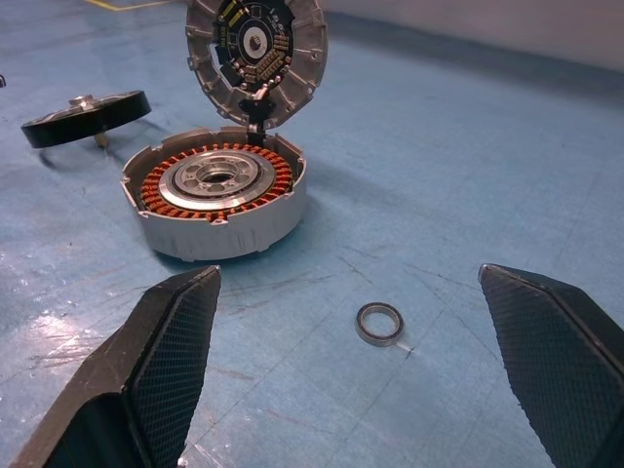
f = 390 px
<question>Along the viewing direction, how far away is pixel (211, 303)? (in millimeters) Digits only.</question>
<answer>96</answer>
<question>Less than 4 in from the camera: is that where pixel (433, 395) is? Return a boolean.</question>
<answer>False</answer>
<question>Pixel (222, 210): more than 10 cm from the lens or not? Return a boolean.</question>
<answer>True</answer>
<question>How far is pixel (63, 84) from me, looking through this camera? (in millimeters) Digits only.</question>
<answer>380</answer>
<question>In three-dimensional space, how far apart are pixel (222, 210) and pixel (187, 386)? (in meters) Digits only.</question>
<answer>0.114</answer>
